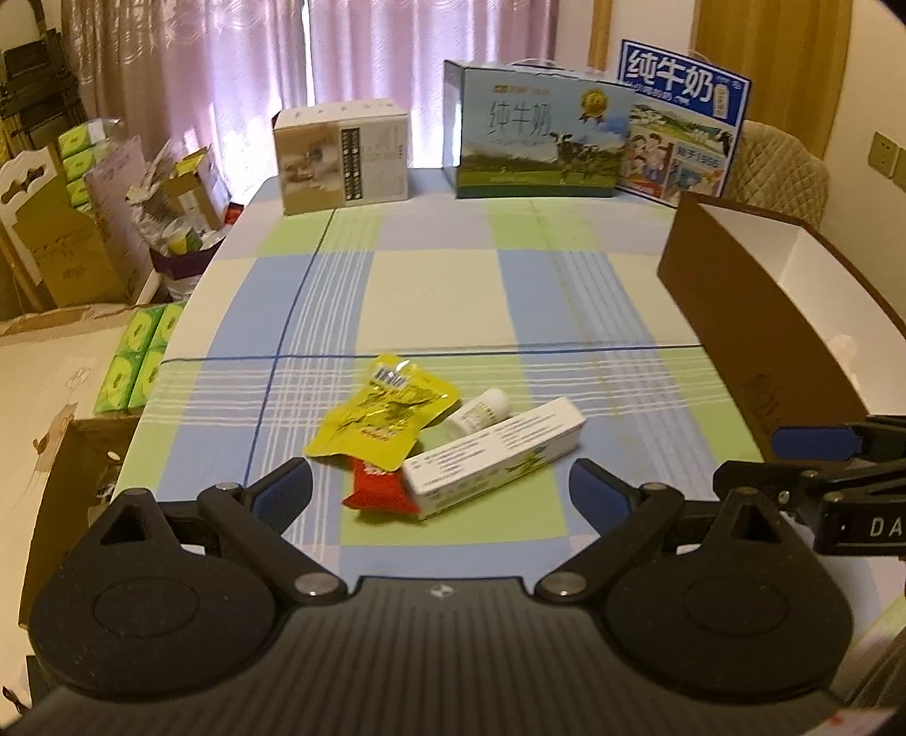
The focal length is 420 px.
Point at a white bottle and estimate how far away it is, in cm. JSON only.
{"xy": [486, 410], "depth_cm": 29.1}
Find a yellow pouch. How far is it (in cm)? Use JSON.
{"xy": [375, 428], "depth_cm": 28.0}
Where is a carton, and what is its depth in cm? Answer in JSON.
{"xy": [341, 154], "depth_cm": 49.7}
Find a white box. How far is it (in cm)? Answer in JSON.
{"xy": [495, 456], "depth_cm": 24.8}
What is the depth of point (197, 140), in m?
1.22
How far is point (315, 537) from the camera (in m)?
0.24
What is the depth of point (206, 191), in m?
0.86
